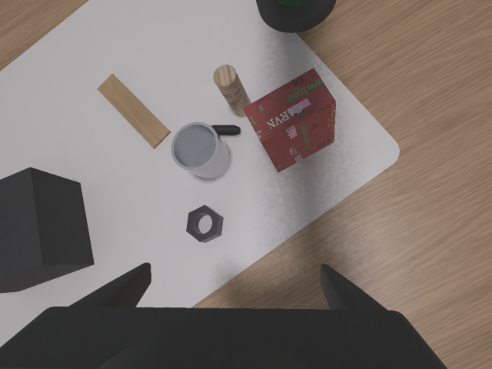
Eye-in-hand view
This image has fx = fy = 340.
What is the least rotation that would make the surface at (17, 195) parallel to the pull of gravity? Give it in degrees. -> 90 degrees
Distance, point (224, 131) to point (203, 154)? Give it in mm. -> 35 millimetres
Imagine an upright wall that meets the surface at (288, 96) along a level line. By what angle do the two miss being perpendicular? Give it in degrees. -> 0 degrees
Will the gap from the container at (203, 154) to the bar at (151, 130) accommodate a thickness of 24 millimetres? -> yep
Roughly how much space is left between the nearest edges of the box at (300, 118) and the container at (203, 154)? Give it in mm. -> 34 millimetres
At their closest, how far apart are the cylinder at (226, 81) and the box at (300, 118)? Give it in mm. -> 40 millimetres
